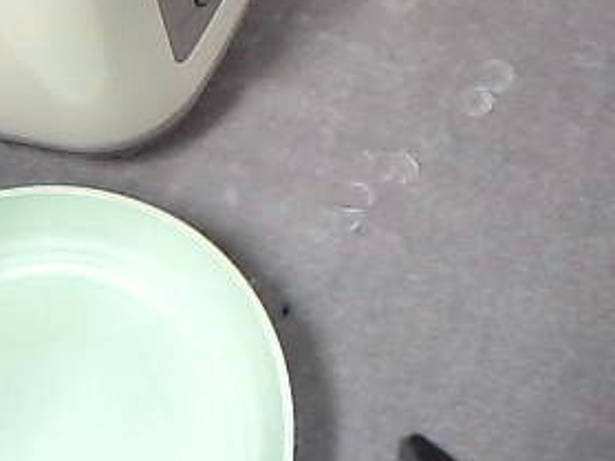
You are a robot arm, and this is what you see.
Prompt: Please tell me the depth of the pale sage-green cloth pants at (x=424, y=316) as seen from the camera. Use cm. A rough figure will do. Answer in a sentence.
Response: I can't find the pale sage-green cloth pants in this picture.

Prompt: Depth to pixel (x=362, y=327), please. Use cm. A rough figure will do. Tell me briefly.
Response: Looks like 37 cm.

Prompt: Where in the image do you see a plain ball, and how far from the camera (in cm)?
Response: I can't find the plain ball in this picture.

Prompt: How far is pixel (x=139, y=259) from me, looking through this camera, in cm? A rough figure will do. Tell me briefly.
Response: Somewhere near 37 cm.

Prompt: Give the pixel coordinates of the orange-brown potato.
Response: This image doesn't seem to have an orange-brown potato in it.

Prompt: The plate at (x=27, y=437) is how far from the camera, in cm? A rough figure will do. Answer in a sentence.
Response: I'd say 35 cm.

